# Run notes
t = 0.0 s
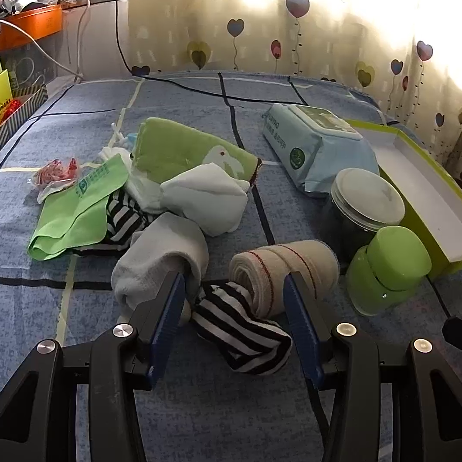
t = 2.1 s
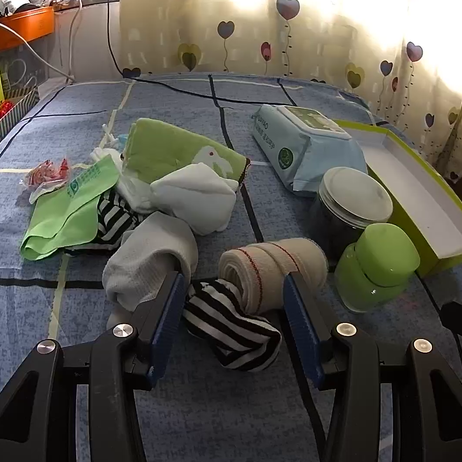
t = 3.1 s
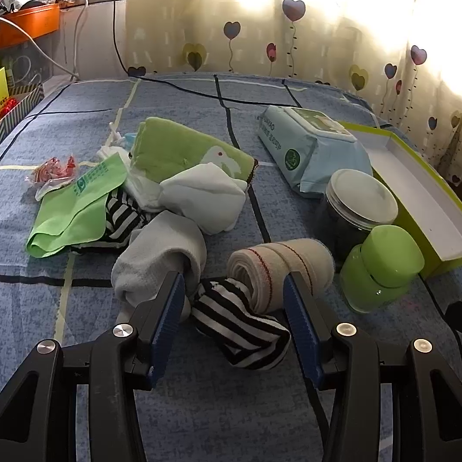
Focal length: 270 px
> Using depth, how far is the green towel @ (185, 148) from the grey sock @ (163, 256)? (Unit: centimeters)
11.2 centimetres
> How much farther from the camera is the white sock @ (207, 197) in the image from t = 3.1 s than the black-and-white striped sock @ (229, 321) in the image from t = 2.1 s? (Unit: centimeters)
5.5 centimetres
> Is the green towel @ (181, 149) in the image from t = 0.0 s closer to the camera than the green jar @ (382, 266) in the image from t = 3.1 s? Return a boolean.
False
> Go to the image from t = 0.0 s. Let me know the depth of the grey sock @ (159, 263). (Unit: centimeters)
14.8 centimetres
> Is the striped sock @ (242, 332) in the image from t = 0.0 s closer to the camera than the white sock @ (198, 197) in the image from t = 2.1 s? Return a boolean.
True
